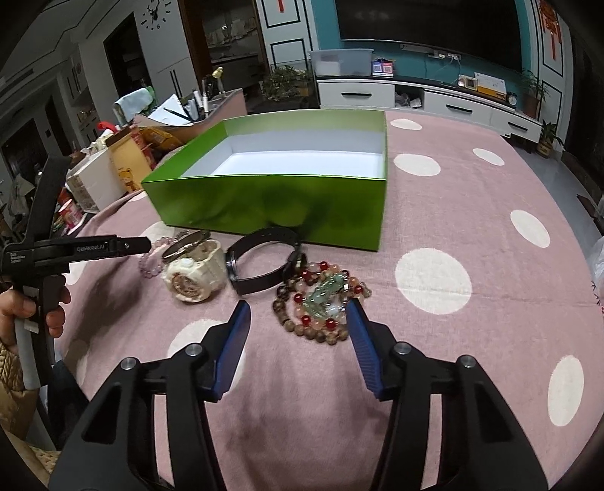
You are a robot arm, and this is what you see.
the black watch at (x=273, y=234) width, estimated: 0.066 m.
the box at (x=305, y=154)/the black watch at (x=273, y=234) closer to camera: The black watch.
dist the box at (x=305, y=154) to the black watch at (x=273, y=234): 0.193 m.
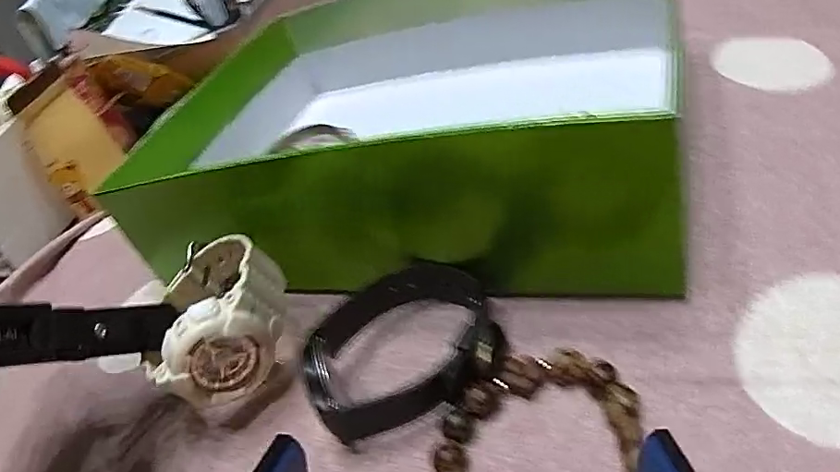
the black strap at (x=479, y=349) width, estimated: 0.065 m.
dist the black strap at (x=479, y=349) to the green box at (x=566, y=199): 0.054 m.
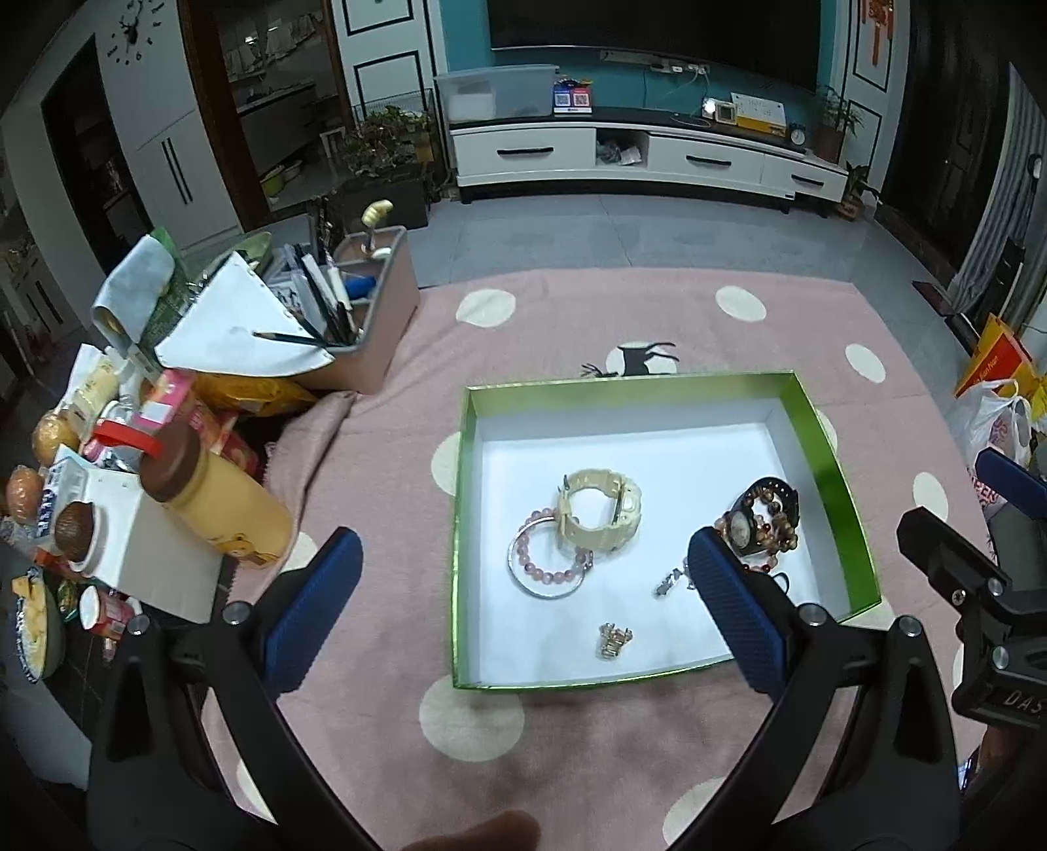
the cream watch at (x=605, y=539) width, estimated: 0.057 m.
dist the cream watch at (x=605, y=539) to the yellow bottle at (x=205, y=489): 0.285 m.
